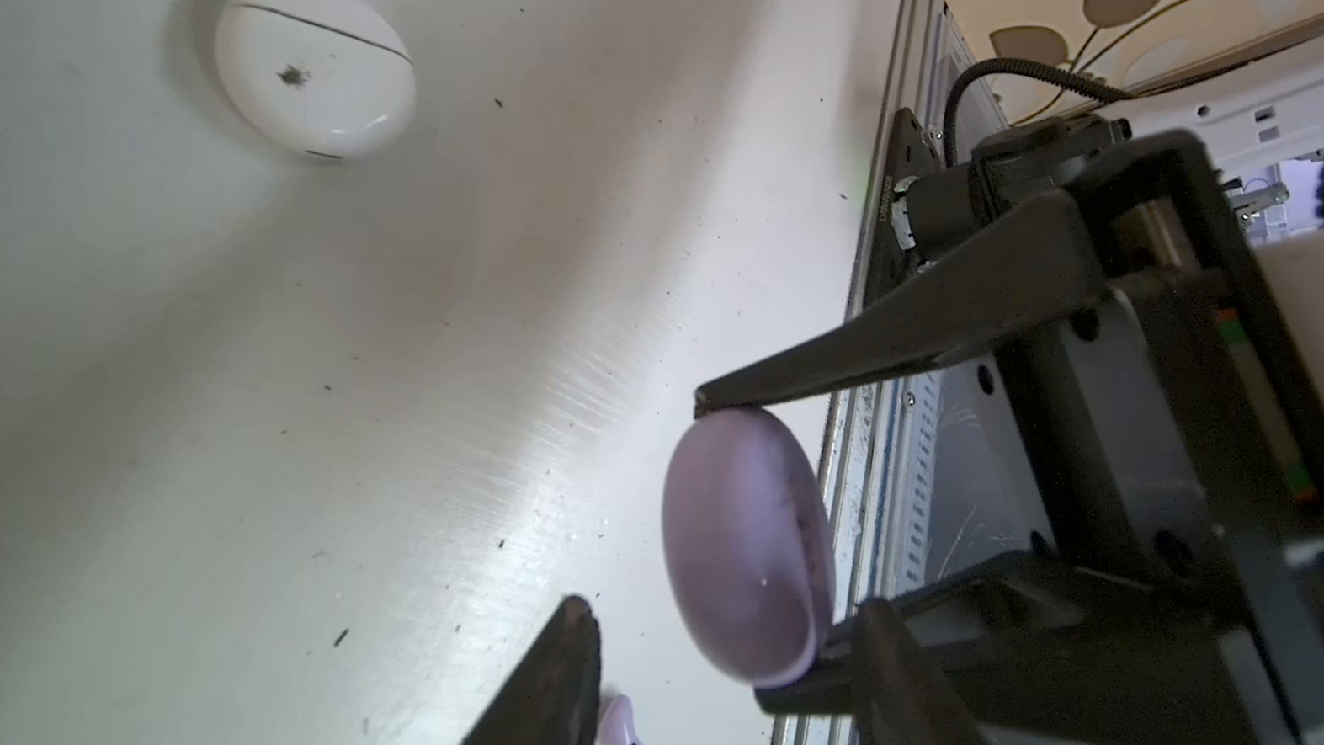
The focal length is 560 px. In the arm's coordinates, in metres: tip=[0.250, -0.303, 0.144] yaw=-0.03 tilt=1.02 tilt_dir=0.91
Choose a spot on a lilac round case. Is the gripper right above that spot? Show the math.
Lilac round case: pixel (743, 508)
Spot straight below the gripper: (720, 633)
Error right in the image ≈ 0.002 m
Error up in the image ≈ 0.019 m
Image right, in the arm's axes = (cos(yaw), sin(yaw)) = (cos(-0.03), sin(-0.03)) = (1.000, -0.030)
Image up, in the arm's axes = (-sin(yaw), cos(yaw)) = (0.030, 1.000)
Move = error right × image right + error up × image up = 0.002 × (1.000, -0.030) + 0.019 × (0.030, 1.000) = (0.003, 0.019) m
Goal = tip + move = (0.250, -0.303) + (0.003, 0.019) = (0.253, -0.284) m
Length of the move = √(0.003² + 0.019²) = 0.019 m
Lined up (within 0.02 m)? 0.019 < 0.02, so yes
